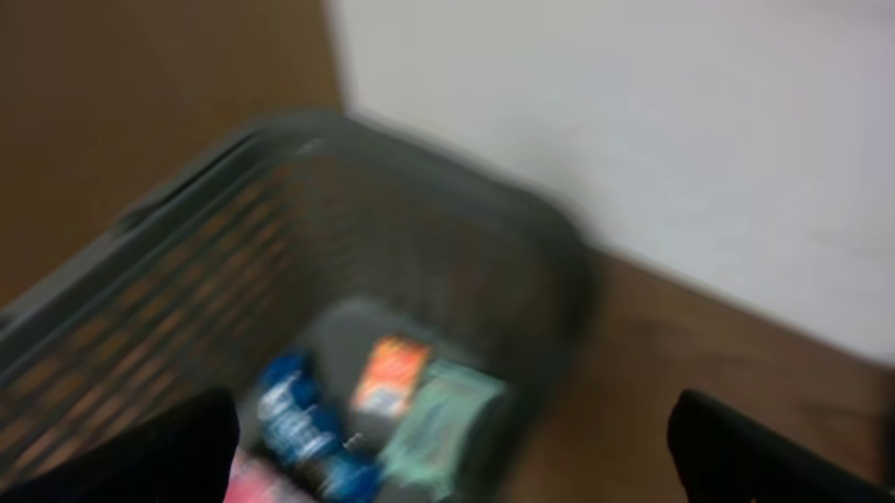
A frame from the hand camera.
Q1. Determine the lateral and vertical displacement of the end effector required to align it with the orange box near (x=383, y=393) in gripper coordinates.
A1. left 2.7 inches, then down 10.3 inches

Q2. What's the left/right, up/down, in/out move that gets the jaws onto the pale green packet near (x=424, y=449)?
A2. left 1.0 inches, then down 11.1 inches, then forward 9.1 inches

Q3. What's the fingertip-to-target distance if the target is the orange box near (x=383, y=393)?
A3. 15.5 inches

